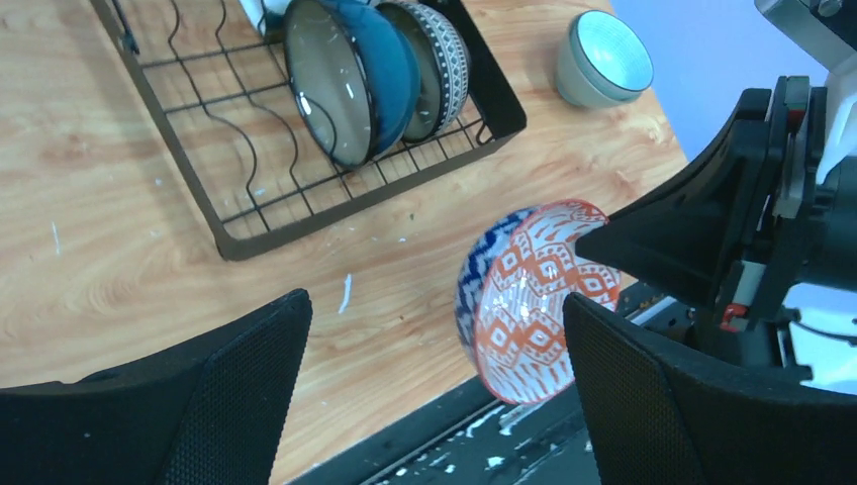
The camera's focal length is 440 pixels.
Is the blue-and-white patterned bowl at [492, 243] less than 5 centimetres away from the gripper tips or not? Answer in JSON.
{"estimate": false}
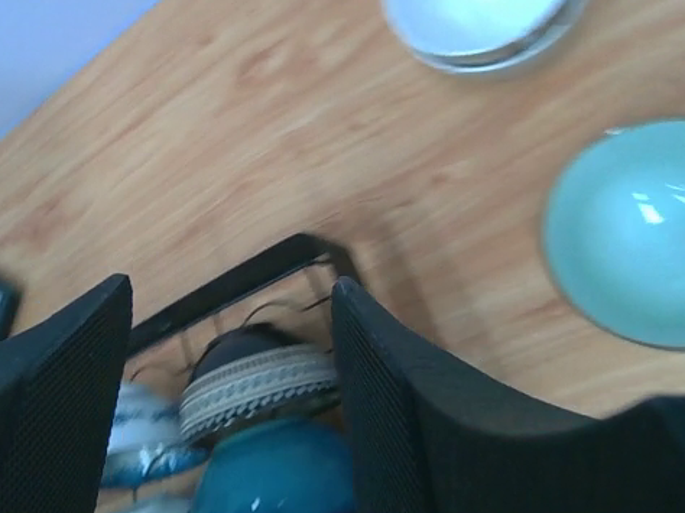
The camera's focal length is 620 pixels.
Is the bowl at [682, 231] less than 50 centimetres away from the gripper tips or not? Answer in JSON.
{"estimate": true}
